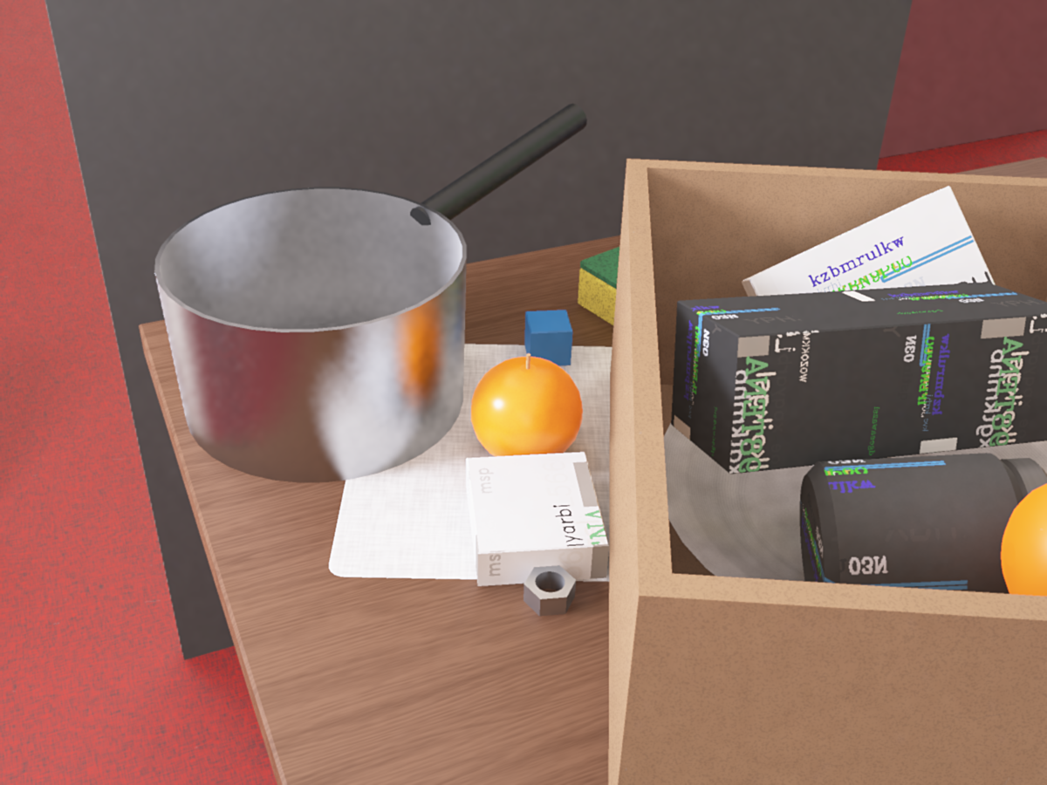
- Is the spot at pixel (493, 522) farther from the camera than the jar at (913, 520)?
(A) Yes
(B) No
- (A)
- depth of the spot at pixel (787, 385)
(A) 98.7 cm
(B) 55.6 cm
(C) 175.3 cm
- (B)
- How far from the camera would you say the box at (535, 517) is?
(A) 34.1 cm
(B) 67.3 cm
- (B)
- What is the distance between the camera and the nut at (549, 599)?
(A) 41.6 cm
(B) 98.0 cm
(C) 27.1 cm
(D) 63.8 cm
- (D)
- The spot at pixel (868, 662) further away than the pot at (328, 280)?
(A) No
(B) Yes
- (A)
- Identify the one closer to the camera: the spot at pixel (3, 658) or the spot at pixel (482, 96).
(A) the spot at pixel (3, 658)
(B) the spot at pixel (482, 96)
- (B)
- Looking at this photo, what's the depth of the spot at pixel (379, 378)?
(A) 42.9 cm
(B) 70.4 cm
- (B)
